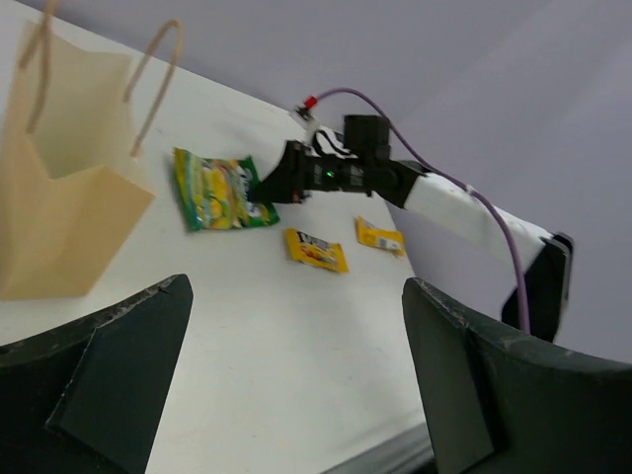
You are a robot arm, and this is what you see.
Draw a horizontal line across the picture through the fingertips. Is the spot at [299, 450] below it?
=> Yes.
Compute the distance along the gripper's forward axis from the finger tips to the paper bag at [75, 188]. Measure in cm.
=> 11.3 cm.
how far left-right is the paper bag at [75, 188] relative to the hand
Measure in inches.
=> Left by 6.1 in.
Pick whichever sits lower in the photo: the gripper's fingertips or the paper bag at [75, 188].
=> The gripper's fingertips.
